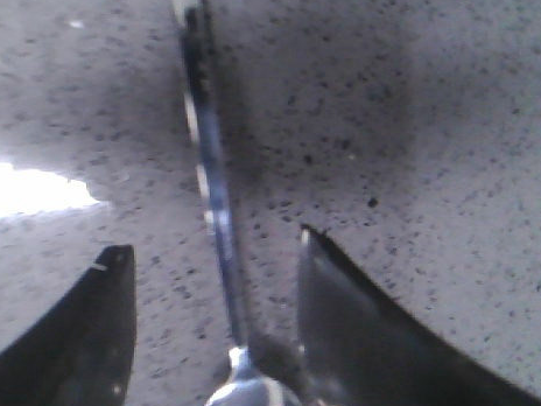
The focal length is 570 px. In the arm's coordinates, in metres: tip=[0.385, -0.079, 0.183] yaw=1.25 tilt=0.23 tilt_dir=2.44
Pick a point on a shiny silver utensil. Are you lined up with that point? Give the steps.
Shiny silver utensil: at (251, 398)
Spot straight below the gripper: (202, 197)
Error right in the image: about 0.016 m
Error up in the image: about -0.073 m
Image right, in the arm's axes = (cos(yaw), sin(yaw)) = (cos(1.25), sin(1.25)) = (0.315, 0.949)
Image up, in the arm's axes = (-sin(yaw), cos(yaw)) = (-0.949, 0.315)
Move = error right * image right + error up * image up = 0.016 * (0.315, 0.949) + (-0.073) * (-0.949, 0.315) = (0.074, -0.008) m
Goal = tip + move = (0.385, -0.079) + (0.074, -0.008) = (0.459, -0.087) m
Distance to move = sqrt(0.074^2 + (-0.008)^2) = 0.074 m
Lined up (within 0.02 m)? 0.074 >= 0.02, so no
